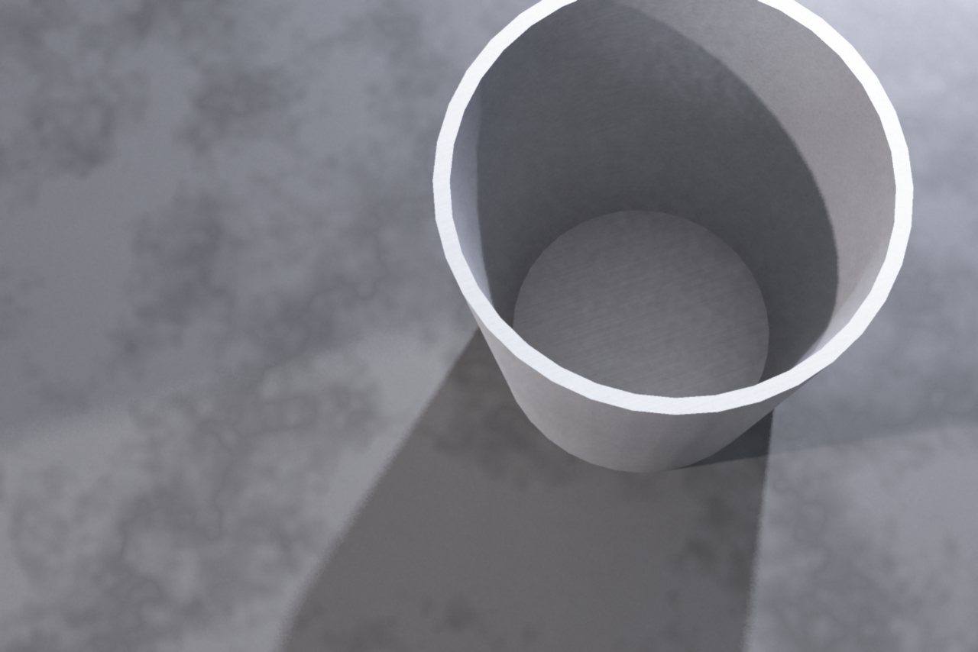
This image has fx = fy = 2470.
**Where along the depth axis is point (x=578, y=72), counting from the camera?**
47.8 cm.

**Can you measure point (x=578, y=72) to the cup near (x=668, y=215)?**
6.4 cm.

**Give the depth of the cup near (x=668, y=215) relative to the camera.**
53.3 cm.

